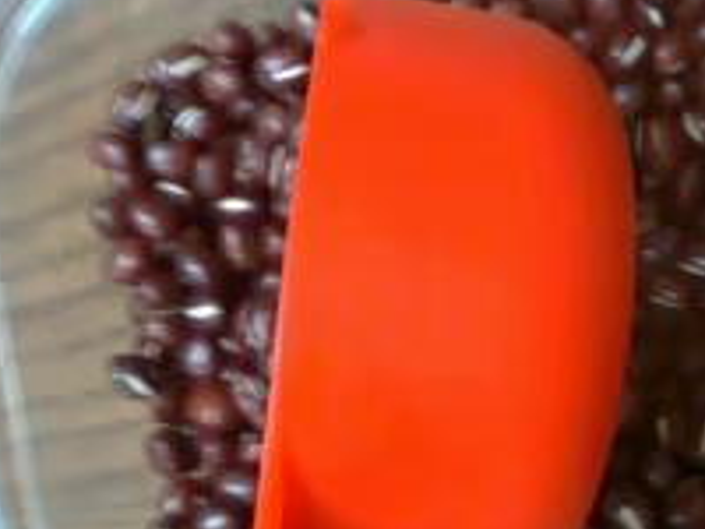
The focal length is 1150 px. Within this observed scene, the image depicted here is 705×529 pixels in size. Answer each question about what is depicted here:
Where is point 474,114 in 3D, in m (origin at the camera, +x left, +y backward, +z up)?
(-0.011, -0.105, 0.013)

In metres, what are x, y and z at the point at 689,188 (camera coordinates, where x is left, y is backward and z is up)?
(-0.042, -0.151, 0.009)

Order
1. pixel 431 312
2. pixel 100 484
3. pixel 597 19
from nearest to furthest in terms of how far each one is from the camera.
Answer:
1. pixel 431 312
2. pixel 597 19
3. pixel 100 484

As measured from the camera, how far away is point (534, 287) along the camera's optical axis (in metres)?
0.10

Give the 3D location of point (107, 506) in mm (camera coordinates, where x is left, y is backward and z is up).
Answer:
(50, -226, -49)

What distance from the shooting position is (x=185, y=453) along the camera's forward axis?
0.15m

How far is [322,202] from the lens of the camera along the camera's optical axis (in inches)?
3.90

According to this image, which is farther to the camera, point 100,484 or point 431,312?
point 100,484

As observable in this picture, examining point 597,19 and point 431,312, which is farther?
point 597,19

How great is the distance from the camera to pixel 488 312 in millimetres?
98

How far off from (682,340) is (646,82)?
1.29 inches

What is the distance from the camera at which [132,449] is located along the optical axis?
0.730 feet

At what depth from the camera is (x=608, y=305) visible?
103 mm

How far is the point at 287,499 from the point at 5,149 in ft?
0.53

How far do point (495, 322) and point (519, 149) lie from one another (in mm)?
16

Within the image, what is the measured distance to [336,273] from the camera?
0.320 feet

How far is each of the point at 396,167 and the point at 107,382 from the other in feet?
0.46

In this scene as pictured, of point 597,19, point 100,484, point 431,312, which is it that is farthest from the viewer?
point 100,484

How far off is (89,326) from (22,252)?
0.02m

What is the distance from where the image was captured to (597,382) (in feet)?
0.34

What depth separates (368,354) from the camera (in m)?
0.10

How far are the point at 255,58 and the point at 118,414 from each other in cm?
9.6
